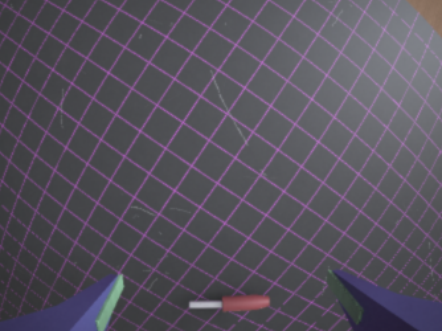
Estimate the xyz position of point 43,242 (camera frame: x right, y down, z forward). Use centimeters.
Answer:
(-10.2, 4.7, 13.8)

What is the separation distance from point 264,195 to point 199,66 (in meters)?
0.068

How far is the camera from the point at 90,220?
0.135 metres

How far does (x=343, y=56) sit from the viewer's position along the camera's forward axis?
124 mm

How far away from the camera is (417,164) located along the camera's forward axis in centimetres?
13.5

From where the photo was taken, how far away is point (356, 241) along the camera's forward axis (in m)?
0.142

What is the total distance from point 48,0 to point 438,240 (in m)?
0.276

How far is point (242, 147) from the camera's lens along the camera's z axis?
0.131 metres

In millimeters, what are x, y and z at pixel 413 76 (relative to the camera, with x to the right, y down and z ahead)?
(107, -47, 126)

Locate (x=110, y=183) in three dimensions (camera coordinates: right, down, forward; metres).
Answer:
(-0.054, 0.009, 0.132)

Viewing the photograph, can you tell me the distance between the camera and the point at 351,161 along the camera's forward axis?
0.133 metres

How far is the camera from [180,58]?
0.402 feet

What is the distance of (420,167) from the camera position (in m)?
0.136

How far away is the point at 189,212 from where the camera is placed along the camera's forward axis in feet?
0.445
